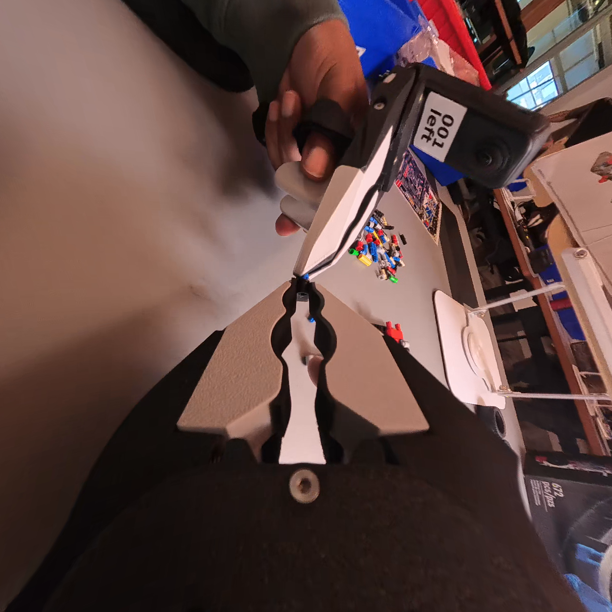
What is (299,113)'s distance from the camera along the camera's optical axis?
0.573 ft

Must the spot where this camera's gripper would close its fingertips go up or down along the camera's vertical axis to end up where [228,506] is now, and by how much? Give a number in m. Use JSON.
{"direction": "down", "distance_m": 0.051}

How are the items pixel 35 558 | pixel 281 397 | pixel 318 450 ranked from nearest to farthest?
pixel 281 397, pixel 35 558, pixel 318 450

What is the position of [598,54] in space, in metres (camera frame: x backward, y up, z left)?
(-3.885, 3.803, -4.430)

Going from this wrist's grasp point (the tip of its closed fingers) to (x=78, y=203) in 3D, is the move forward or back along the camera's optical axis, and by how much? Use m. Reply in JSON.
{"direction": "back", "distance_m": 0.019}

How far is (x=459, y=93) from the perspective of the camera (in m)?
0.170

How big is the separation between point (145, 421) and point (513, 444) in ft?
1.920

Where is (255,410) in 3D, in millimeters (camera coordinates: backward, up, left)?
(-67, -27, 13)

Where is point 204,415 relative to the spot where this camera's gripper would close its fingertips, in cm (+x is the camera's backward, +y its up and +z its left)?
(8.7, -4.3, 2.6)

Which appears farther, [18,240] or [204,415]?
[18,240]

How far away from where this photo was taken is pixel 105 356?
0.405ft

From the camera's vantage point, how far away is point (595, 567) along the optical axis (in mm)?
339

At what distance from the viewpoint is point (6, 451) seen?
0.097 metres

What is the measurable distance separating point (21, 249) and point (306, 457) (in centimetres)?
19.3

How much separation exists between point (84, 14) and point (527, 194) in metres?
2.471

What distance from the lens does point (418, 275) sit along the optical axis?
38.8 centimetres

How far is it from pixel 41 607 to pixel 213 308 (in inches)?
5.32

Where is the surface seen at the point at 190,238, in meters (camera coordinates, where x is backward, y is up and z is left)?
(-0.168, 0.044, 0.076)

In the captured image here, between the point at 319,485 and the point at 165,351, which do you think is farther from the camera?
the point at 165,351

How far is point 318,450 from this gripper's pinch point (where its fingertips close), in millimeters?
124

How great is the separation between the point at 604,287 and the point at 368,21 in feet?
1.383

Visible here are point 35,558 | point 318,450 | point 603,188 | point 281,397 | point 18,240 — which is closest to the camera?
point 281,397

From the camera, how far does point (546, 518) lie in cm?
39.0

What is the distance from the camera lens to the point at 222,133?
213mm

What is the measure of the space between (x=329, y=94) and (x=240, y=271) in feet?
0.411

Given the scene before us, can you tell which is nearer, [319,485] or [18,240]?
[319,485]

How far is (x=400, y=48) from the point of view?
1.533ft
